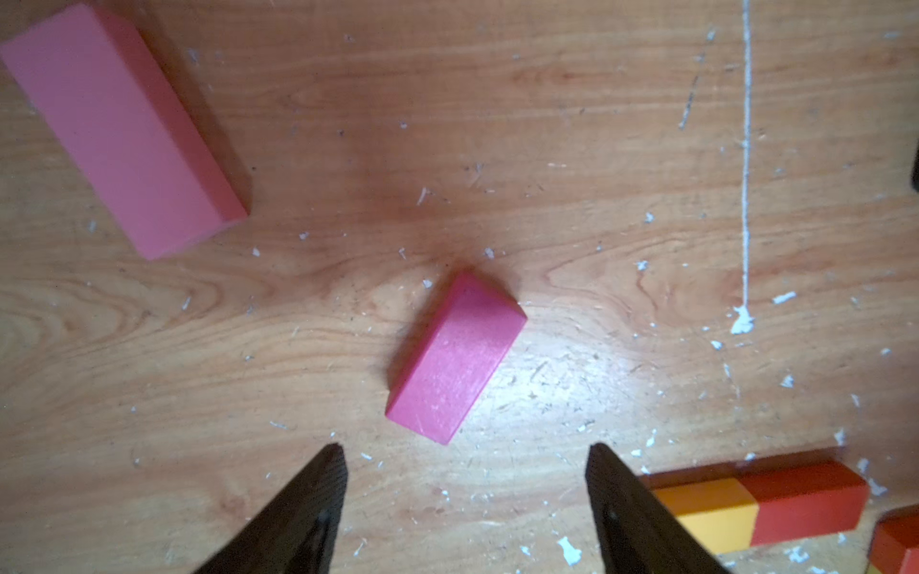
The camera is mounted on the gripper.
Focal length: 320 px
Prompt: How far is the longer pink block @ column 125, row 129 beyond where the jaws currently end, along the gripper axis?
Response: 4.0 cm

Prompt: Gripper-frame vertical error to the longer pink block @ column 125, row 129?
Response: up by 8.2 cm

Prompt: side-to-side offset of the loose magenta block @ column 455, row 358 from fingertips
Response: left by 0.3 cm

